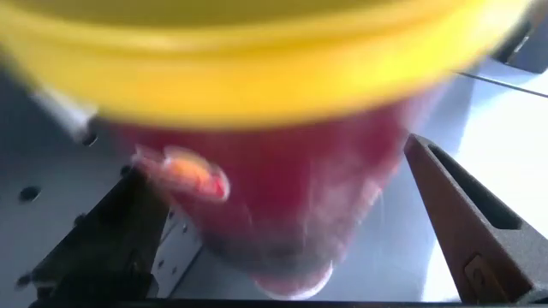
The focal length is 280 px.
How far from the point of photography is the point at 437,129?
278 mm

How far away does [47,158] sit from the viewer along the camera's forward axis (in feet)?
0.30

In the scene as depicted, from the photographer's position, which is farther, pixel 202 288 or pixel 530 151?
pixel 530 151

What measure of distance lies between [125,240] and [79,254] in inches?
0.41

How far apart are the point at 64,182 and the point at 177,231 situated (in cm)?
7.6

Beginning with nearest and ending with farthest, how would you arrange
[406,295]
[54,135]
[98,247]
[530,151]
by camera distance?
[98,247]
[54,135]
[406,295]
[530,151]

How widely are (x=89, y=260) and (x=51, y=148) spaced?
0.154 ft

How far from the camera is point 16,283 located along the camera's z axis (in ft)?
0.31

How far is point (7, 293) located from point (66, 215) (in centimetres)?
2.9

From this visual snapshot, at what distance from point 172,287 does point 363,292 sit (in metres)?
0.13

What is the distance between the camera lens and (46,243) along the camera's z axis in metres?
0.10

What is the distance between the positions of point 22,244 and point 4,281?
1.3cm

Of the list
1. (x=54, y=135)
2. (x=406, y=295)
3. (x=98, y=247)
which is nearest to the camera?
(x=98, y=247)

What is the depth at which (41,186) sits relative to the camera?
92mm

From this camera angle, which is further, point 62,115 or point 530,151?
point 530,151

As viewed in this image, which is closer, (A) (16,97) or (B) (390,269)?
(A) (16,97)

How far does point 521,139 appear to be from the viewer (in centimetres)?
26.9

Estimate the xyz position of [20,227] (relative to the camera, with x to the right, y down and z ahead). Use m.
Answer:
(-0.083, 0.023, 0.090)

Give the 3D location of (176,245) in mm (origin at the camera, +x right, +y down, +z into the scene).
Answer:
(-60, 54, 169)

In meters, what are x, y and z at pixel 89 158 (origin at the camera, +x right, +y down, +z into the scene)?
(-0.070, 0.001, 0.105)

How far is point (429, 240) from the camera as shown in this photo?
21.4 cm

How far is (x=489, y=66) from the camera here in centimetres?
33.1

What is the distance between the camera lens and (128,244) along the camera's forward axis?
75 millimetres
